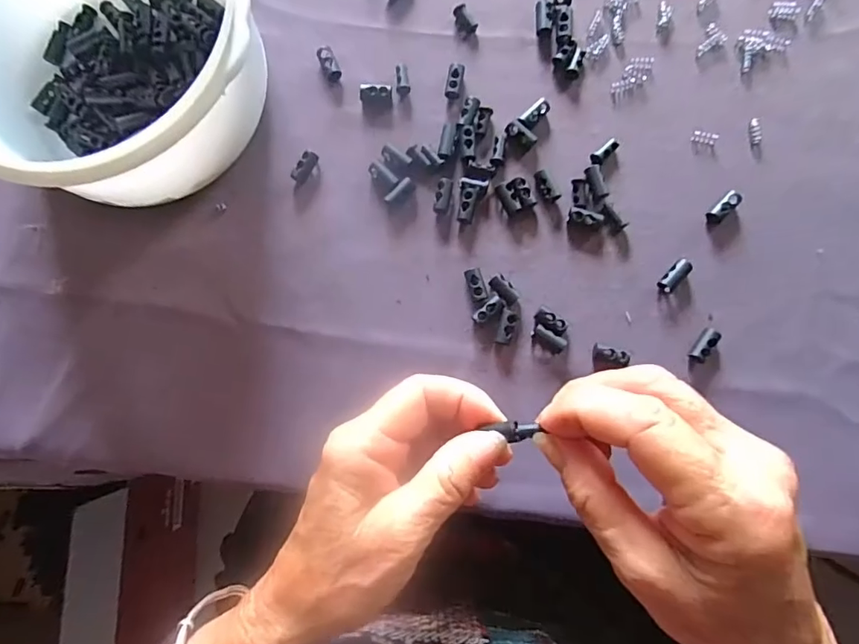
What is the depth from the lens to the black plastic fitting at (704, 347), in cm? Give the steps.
Edges: (715, 329), (694, 361)
Actual size parallel to the image plane ≈ 2.1 cm
Apparent size = √((715 - 694)² + (361 - 329)²) = 38 px
Focal length ≈ 510 px
Distance from the camera = focal length · actual size / apparent size = 510 · 2.1 / 38 = 28.2 cm
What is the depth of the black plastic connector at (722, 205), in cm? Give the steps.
Edges: (707, 224), (739, 193)
Actual size parallel to the image plane ≈ 2.5 cm
Apparent size = √((739 - 707)² + (224 - 193)²) = 45 px
Distance from the camera = focal length · actual size / apparent size = 510 · 2.5 / 45 = 28.3 cm
